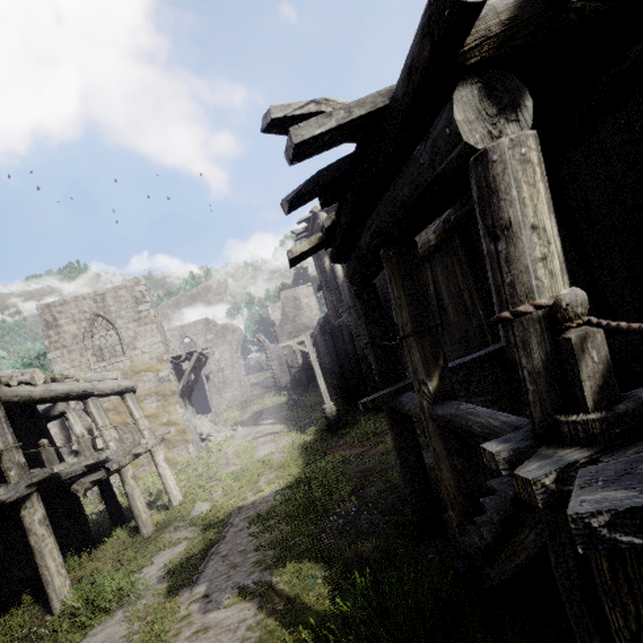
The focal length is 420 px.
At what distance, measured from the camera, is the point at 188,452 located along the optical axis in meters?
24.7

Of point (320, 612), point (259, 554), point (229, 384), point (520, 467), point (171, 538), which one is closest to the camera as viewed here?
point (520, 467)

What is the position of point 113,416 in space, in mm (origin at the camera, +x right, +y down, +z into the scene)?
(-11941, 5467, 24383)

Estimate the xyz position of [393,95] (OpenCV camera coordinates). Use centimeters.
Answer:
(53, -167, 313)

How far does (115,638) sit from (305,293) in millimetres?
46510

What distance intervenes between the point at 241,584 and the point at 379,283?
55.7 ft

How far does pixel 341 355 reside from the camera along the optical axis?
89.1ft

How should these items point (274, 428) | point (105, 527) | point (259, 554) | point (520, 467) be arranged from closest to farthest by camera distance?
point (520, 467) < point (259, 554) < point (105, 527) < point (274, 428)

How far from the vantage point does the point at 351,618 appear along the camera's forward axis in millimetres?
4078

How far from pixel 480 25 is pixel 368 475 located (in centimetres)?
1027

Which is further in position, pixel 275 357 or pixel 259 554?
pixel 275 357

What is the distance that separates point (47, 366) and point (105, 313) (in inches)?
411

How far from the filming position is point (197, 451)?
26399 mm

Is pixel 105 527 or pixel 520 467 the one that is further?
pixel 105 527

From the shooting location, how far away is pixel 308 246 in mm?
6167

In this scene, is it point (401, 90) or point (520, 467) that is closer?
point (520, 467)

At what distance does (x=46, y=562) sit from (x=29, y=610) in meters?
2.24

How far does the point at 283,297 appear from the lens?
51.7 meters

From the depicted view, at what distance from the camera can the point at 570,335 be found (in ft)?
7.30

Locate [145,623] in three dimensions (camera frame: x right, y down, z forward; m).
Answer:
(-2.61, 4.49, 6.22)

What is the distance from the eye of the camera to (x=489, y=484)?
10.4 feet

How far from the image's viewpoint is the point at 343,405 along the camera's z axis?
24.5 m

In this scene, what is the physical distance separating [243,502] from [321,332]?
18624 millimetres
